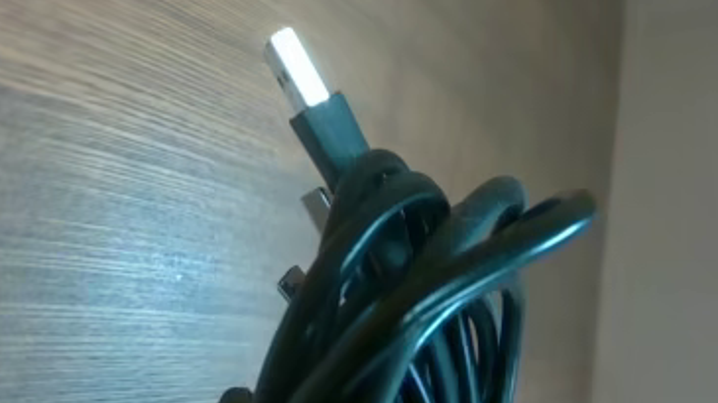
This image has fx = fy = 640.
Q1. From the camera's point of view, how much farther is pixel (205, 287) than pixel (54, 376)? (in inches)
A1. 2.6

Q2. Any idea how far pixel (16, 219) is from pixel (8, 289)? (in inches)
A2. 1.1

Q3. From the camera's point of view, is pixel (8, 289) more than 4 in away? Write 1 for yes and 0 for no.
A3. 1

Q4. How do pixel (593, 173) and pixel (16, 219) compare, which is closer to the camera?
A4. pixel (16, 219)

